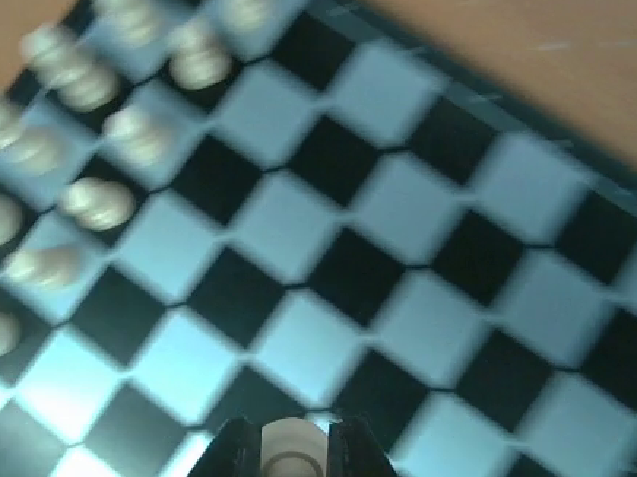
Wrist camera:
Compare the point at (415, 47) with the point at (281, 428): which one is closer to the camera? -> the point at (281, 428)
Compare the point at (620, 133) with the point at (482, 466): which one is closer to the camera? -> the point at (482, 466)
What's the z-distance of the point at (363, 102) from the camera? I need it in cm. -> Looks like 22.1 centimetres.
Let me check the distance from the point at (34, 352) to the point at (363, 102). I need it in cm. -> I get 15.7 centimetres.
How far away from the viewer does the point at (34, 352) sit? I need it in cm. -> The camera is 20.9 centimetres from the point at (34, 352).
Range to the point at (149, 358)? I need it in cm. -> That's 20.8 centimetres.
